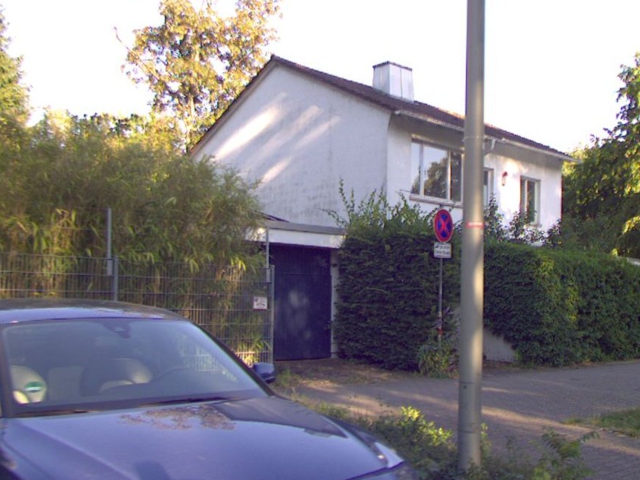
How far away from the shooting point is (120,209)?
391 inches

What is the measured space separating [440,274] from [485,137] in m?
8.82

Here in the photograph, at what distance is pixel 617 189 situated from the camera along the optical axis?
34.4m

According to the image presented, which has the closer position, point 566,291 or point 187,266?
point 187,266

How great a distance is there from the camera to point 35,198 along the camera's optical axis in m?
9.18

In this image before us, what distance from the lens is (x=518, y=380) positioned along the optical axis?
40.1 feet

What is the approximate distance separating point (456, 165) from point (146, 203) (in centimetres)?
1333

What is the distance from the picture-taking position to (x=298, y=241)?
14441 mm

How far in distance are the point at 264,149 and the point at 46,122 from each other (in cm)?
1299

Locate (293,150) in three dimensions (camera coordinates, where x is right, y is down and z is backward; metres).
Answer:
(-0.77, -2.46, -21.58)

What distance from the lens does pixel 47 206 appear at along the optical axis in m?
9.01

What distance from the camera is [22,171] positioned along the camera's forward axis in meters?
8.79

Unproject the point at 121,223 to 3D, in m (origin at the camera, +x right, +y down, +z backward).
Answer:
(-2.61, -0.20, -9.80)

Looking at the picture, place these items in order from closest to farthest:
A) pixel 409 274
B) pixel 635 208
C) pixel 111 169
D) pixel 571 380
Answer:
pixel 111 169 < pixel 571 380 < pixel 409 274 < pixel 635 208

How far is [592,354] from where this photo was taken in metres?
16.0

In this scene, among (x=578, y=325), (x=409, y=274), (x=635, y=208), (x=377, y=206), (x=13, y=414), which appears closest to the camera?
(x=13, y=414)

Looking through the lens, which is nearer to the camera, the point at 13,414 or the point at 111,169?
the point at 13,414

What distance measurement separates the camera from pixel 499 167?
23694 millimetres

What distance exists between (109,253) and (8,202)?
51.2 inches

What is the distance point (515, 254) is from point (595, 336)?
10.6 feet

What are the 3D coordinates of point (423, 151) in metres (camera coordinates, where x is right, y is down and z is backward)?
(2.77, -2.25, -19.89)

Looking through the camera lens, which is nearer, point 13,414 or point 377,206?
point 13,414

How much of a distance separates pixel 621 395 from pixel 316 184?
1167cm
